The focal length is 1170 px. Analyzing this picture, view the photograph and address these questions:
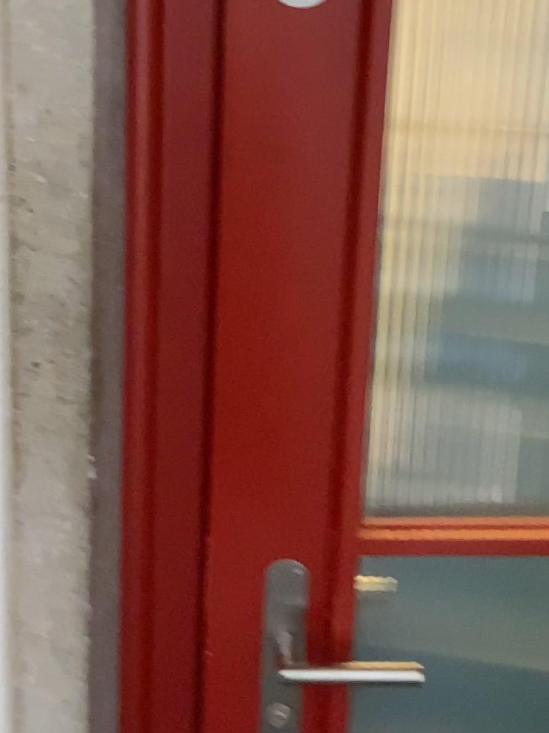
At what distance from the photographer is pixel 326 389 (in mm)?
1050

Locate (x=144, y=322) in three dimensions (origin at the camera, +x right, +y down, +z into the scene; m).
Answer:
(-0.11, -0.04, 1.04)

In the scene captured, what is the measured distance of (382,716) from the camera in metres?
1.18

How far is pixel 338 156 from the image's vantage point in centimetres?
98

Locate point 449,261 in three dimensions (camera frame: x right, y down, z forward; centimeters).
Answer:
(16, -10, 109)

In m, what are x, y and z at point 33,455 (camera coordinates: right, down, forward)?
(-0.19, 0.07, 0.96)

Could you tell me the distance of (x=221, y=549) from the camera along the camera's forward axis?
110 cm

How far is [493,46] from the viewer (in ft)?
3.32

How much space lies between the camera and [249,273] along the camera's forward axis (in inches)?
39.9

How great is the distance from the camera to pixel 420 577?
1.12 meters

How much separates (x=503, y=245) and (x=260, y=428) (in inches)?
11.2

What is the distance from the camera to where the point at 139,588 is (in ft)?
3.68

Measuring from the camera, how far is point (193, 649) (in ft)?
3.77

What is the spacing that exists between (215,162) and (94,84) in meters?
0.15
